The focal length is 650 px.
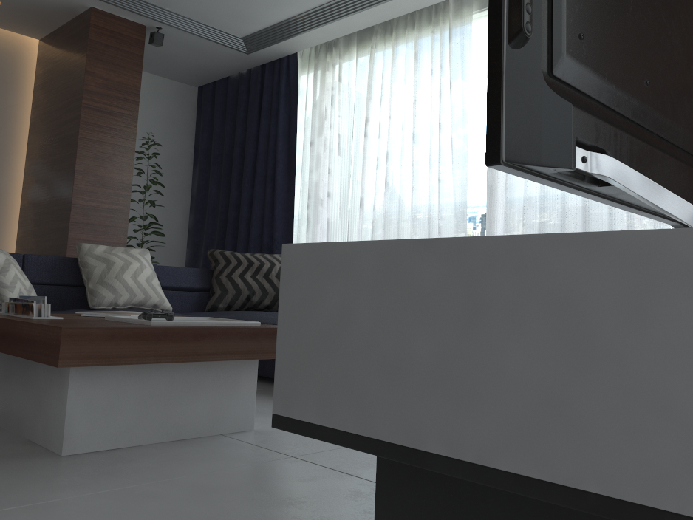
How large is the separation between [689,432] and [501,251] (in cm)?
19

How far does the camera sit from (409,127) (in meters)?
4.78

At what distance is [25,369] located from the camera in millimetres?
1986

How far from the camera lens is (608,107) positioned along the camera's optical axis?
81 centimetres

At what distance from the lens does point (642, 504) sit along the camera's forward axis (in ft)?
1.49

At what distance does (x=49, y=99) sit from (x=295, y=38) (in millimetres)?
2071

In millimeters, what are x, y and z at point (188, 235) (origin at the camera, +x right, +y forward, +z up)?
(-1605, 6604, 253)

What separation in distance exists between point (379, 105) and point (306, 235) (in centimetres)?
122

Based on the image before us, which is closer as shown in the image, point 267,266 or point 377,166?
point 267,266

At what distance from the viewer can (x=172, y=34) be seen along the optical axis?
5292mm

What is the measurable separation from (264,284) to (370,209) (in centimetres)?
111

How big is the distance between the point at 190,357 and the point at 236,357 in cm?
16

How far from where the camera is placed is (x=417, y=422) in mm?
592

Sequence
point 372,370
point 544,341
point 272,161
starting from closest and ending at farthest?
point 544,341, point 372,370, point 272,161

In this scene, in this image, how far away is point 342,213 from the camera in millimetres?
5175

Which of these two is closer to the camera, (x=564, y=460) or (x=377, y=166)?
(x=564, y=460)

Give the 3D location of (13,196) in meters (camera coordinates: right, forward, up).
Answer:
(-2.84, 5.54, 0.55)

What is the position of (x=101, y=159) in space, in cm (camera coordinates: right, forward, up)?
(-185, 489, 76)

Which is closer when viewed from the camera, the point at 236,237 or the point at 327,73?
the point at 327,73

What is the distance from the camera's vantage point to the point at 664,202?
2.41 feet

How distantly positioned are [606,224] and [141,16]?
12.2ft

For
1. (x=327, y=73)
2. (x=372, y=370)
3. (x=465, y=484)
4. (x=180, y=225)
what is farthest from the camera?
(x=180, y=225)

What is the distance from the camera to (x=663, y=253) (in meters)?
0.45
